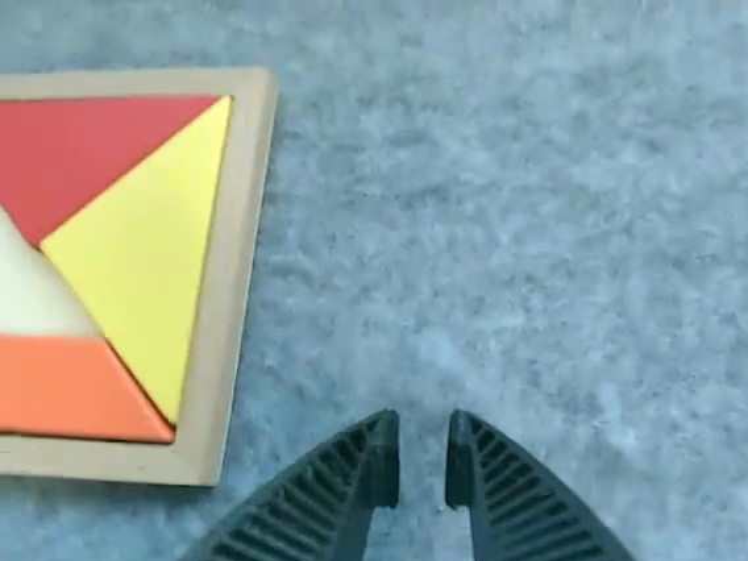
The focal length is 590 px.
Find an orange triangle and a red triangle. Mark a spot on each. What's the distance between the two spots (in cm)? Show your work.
Orange triangle: at (66, 387), depth ≈ 15.3 cm
Red triangle: at (66, 148), depth ≈ 17.6 cm
Offset in the image plane ≈ 6.9 cm
Depth offset = 17.6 - 15.3 = 2.3 cm
Straight-line distance = sqrt(offset in the image plane^2 + depth offset^2) = sqrt(6.9^2 + 2.3^2) = 7.3 cm
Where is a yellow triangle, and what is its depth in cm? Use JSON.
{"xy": [129, 253], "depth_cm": 16.3}
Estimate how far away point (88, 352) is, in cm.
15.5
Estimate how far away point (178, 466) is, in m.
0.146
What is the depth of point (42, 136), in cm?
17.8
